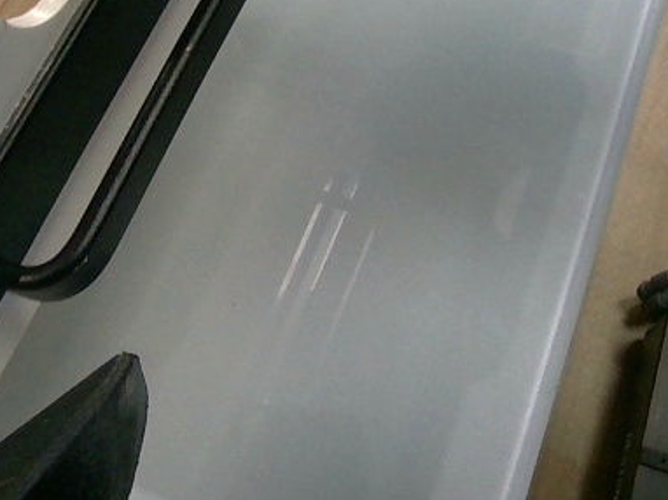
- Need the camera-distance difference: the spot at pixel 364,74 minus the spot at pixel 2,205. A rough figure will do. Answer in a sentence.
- The depth gap between the spot at pixel 2,205 and the farther spot at pixel 364,74 is 21 cm.
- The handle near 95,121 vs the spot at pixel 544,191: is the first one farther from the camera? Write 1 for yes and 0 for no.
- 0
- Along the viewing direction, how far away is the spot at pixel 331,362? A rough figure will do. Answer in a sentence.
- The picture puts the spot at pixel 331,362 at a depth of 34 cm.
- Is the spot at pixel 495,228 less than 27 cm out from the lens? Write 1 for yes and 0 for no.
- 0
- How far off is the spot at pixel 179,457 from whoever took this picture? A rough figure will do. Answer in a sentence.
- Judging by eye, the spot at pixel 179,457 is 33 cm from the camera.
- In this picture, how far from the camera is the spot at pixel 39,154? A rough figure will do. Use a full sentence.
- The distance between the camera and the spot at pixel 39,154 comes out to 20 cm.
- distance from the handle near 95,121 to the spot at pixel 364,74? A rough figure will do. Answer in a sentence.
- The direct distance between the handle near 95,121 and the spot at pixel 364,74 works out to 22 cm.
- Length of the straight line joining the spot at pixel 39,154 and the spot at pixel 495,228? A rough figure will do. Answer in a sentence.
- A string stretched from the spot at pixel 39,154 to the spot at pixel 495,228 would measure 23 cm.
